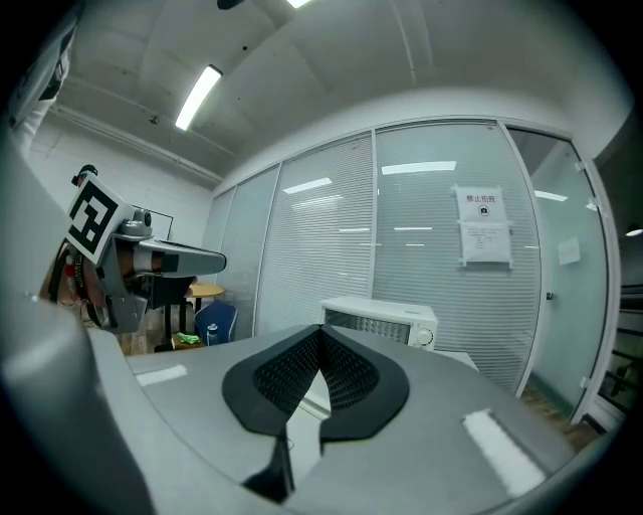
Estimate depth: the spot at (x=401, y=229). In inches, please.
Roughly 34.2 in.
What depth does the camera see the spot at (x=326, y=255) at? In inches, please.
Roughly 43.6 in.
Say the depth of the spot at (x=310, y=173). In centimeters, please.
Roughly 135.8 cm.
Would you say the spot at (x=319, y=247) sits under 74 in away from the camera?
Yes.
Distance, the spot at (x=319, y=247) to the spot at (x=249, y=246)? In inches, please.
Roughly 38.1 in.
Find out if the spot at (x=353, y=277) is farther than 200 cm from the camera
No.
